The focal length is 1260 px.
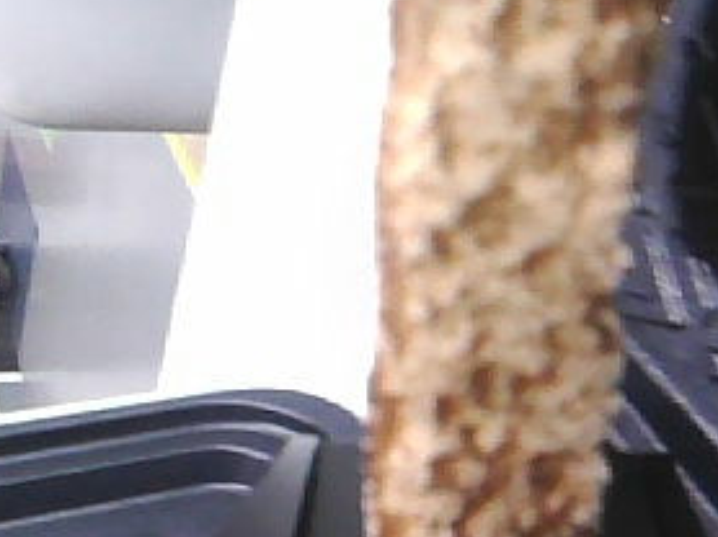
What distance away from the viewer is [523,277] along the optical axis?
0.236ft

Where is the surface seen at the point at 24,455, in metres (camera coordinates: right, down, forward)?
(-0.057, 0.032, 0.226)

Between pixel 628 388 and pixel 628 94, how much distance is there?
0.15 m

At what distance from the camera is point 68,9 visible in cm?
111.0

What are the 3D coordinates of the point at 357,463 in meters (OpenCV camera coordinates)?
(0.000, 0.016, 0.107)

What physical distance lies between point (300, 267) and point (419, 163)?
440 millimetres

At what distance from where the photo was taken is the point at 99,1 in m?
1.12

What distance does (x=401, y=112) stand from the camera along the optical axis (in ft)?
0.23

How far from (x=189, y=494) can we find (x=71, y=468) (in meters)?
0.02

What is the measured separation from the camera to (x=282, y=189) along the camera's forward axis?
1.743 ft

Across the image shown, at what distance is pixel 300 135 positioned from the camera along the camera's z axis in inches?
20.31

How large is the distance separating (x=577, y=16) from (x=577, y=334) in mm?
20

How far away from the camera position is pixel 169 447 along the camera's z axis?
9.10 inches

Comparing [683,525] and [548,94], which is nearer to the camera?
[548,94]

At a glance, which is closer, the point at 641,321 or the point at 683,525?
the point at 683,525

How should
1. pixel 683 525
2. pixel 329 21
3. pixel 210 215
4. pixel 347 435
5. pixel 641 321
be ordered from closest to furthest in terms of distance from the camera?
1. pixel 683 525
2. pixel 641 321
3. pixel 347 435
4. pixel 329 21
5. pixel 210 215

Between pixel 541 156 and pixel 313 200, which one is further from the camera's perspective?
pixel 313 200

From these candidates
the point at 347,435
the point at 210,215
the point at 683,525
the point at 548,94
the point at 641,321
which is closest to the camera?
the point at 548,94

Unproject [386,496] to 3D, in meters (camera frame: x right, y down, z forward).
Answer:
(0.002, 0.015, 0.082)

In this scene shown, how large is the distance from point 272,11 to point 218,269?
5.00 inches

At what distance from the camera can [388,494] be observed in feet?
0.27

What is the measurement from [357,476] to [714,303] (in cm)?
10.5

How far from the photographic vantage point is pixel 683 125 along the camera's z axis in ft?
0.67
